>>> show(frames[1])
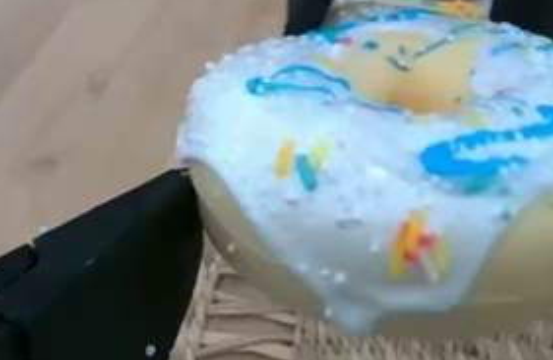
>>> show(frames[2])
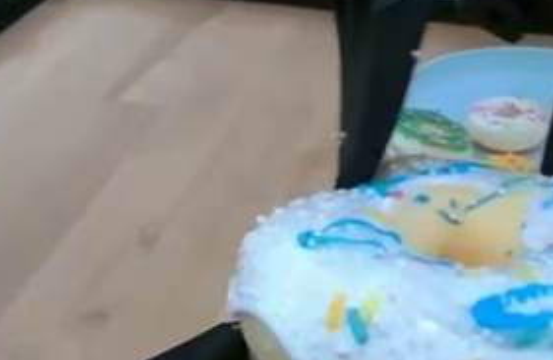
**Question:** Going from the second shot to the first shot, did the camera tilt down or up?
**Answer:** down

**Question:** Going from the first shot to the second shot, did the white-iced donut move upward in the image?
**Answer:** no

